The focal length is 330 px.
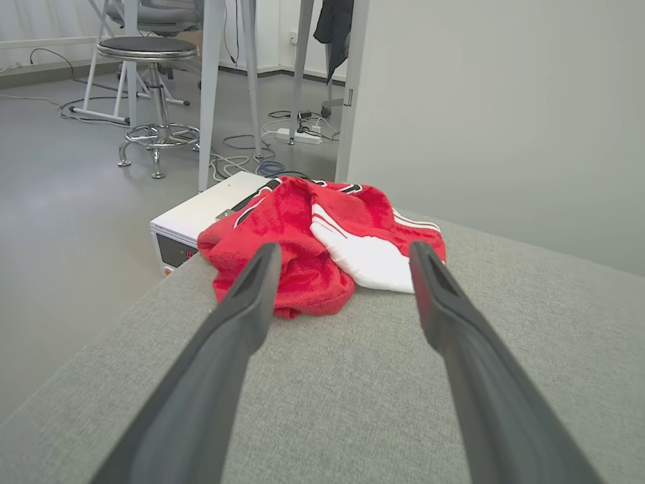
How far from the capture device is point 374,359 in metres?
0.26

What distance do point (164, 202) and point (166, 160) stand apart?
362 millimetres

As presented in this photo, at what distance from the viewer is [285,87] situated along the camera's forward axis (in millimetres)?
2642

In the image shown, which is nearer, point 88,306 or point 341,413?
point 341,413

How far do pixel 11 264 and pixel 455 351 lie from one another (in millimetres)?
1177

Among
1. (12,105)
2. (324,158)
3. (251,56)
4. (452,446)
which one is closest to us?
(452,446)

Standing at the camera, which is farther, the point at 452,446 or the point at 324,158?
the point at 324,158

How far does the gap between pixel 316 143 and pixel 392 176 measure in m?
1.03

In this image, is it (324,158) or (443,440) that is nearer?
(443,440)

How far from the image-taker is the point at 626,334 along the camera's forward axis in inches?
11.45

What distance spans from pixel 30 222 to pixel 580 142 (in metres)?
1.45

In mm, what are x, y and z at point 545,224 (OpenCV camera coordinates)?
(430, -34, 615)

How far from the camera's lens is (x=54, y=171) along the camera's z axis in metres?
1.29

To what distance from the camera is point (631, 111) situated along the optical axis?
469 mm

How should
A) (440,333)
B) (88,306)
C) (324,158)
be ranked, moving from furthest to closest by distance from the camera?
1. (324,158)
2. (88,306)
3. (440,333)

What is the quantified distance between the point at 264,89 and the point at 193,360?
2.79 metres

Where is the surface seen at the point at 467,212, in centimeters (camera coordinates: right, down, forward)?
(30.4, -6.2, 67.9)

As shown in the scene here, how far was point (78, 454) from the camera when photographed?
207 millimetres

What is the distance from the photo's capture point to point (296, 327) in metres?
0.28

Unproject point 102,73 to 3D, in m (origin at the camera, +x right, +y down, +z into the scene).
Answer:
(-1.645, -1.259, 2.387)

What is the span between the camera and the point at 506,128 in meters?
0.56

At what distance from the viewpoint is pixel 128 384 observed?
0.801 ft

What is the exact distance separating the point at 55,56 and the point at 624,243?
336.0 cm
